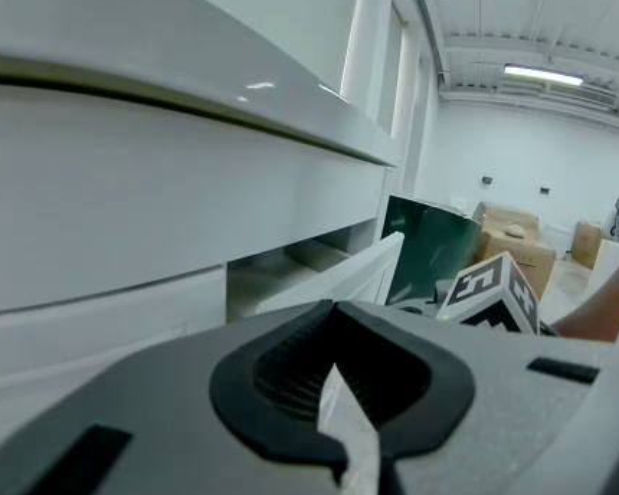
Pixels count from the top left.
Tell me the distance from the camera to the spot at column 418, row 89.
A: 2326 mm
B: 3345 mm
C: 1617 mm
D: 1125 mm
A: 2326 mm
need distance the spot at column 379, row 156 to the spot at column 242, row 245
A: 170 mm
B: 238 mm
B: 238 mm
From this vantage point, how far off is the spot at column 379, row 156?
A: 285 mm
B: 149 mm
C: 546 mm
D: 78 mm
A: 285 mm
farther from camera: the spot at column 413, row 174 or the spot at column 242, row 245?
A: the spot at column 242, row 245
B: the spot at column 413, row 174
B: the spot at column 413, row 174
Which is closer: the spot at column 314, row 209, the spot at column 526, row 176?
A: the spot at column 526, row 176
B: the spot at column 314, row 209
B: the spot at column 314, row 209
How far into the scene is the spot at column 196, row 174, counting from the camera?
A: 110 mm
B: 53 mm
A: 110 mm
